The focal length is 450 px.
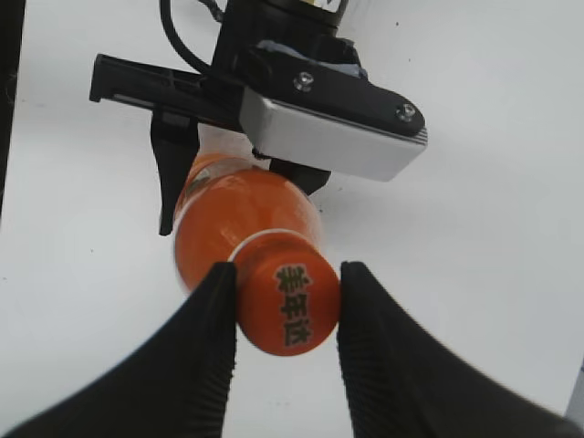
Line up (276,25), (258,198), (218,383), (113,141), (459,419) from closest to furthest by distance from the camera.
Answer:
(459,419) < (218,383) < (258,198) < (276,25) < (113,141)

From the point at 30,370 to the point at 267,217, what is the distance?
0.31m

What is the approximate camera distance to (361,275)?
10.8 cm

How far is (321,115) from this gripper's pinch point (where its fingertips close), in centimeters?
9.2

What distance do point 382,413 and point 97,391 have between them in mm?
44

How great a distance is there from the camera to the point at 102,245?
14.55 inches

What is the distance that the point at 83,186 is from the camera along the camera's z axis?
35.8 centimetres

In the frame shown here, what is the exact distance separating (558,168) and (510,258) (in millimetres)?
107

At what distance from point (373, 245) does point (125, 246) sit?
0.750 feet

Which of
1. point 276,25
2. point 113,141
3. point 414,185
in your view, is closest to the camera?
point 276,25

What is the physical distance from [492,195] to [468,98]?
0.340ft

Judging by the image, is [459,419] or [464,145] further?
[464,145]

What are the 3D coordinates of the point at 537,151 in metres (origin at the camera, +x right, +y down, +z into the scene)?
(0.248, -0.052, 0.462)

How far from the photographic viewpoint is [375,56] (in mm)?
414

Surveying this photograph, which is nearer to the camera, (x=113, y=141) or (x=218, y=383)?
(x=218, y=383)

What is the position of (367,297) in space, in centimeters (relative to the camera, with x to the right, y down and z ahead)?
(1.6, 2.0, 9.6)

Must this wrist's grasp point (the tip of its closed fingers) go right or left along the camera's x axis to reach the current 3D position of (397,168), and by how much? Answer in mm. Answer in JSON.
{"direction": "right", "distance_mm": 51}

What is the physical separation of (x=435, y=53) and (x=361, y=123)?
0.27 m

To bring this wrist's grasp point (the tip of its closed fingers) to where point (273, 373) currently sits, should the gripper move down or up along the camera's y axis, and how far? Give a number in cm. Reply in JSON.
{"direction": "down", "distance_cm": 13.9}

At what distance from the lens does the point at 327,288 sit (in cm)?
12.3

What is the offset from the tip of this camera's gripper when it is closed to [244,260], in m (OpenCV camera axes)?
(-0.014, -0.008, 0.014)

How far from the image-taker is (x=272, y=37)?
0.24 m

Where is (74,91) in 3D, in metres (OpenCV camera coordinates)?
(-0.168, -0.085, 0.344)

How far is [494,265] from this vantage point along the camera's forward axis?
18.84 inches

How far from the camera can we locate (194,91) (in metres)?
0.26

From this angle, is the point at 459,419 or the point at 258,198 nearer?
the point at 459,419

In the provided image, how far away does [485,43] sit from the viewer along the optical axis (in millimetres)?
425
